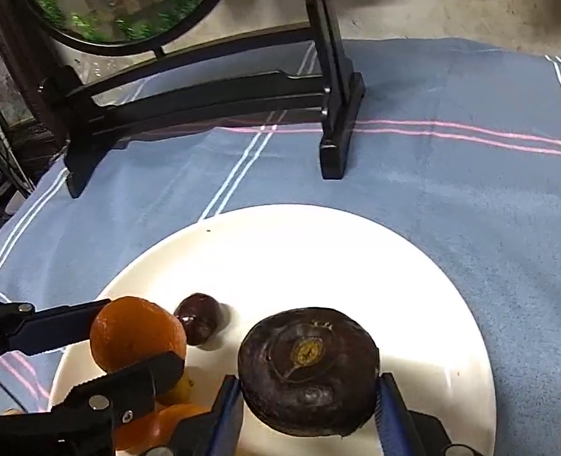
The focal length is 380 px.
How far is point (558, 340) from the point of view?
15.3cm

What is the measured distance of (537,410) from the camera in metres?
0.136

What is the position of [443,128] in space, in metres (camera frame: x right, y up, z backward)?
(0.134, 0.088, -0.292)

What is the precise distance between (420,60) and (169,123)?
0.954 feet

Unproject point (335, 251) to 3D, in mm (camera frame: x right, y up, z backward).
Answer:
(32, -13, -223)

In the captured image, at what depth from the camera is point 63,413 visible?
92 millimetres

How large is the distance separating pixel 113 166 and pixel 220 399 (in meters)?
0.416

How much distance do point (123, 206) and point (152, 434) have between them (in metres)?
0.256

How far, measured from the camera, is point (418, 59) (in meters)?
0.383

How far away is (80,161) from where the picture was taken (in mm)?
444

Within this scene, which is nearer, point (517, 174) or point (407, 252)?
point (407, 252)

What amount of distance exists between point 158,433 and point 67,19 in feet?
1.353

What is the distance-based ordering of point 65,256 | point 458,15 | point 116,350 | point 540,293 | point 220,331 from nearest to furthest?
1. point 116,350
2. point 540,293
3. point 220,331
4. point 65,256
5. point 458,15

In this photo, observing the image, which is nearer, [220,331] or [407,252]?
[407,252]

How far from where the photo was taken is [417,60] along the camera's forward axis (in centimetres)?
38.4

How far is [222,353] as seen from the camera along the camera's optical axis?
215mm

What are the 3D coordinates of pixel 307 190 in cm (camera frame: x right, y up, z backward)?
(2.1, 3.1, -30.7)

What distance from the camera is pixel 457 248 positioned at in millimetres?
216

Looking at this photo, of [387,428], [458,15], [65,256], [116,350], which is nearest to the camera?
[387,428]

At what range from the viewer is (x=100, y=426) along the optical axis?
0.094m

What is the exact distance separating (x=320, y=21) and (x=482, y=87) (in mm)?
170

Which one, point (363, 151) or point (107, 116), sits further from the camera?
point (107, 116)

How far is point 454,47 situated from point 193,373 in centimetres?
43.3
